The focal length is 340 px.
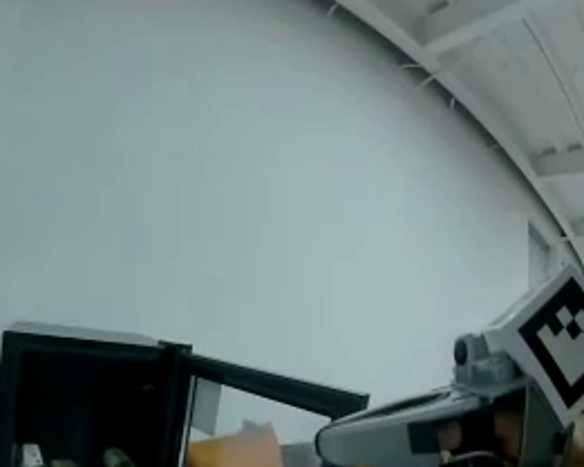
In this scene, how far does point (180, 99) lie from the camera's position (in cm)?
116.2

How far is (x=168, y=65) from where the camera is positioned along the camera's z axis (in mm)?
1164

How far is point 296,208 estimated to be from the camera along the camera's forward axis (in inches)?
54.90

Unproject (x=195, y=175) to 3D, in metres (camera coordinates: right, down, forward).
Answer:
(-0.312, -0.206, 1.140)

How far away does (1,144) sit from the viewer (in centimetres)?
75.1

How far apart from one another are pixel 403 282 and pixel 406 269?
7.2cm

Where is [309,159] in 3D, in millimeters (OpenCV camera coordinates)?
(78, -305, 1495)

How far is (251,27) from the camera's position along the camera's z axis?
4.793ft

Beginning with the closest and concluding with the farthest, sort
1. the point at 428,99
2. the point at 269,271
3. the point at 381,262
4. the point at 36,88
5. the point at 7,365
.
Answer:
the point at 7,365 → the point at 36,88 → the point at 269,271 → the point at 381,262 → the point at 428,99

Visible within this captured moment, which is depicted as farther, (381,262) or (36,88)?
(381,262)

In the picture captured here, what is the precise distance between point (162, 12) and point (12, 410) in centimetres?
143.1

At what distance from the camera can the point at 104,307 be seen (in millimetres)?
858

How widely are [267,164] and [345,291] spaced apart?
24.41 inches

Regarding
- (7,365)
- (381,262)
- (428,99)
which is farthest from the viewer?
(428,99)

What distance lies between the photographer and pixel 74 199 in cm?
86.5

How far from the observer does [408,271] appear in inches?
72.04

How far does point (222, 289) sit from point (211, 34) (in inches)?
39.89

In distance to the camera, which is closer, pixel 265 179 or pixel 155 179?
pixel 155 179

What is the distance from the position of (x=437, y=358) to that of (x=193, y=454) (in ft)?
5.764

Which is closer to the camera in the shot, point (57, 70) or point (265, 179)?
point (57, 70)

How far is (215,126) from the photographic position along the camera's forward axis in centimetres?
123.2

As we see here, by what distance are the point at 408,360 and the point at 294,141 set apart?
1214mm

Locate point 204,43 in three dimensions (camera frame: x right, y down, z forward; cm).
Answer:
(-28.8, -75.7, 128.5)
